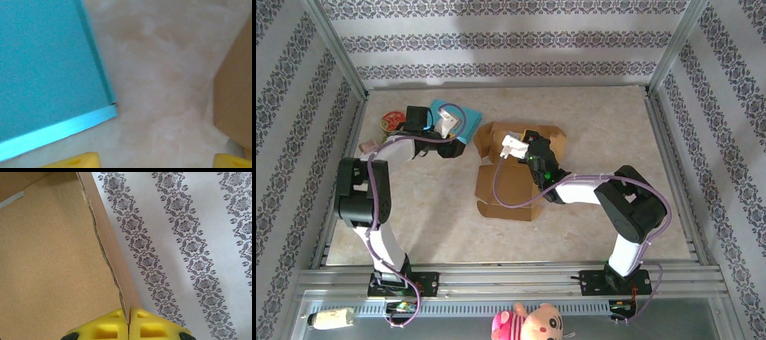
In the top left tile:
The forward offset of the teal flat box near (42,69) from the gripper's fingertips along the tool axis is 82 millimetres.
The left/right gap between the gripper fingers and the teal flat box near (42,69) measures 93 millimetres left.
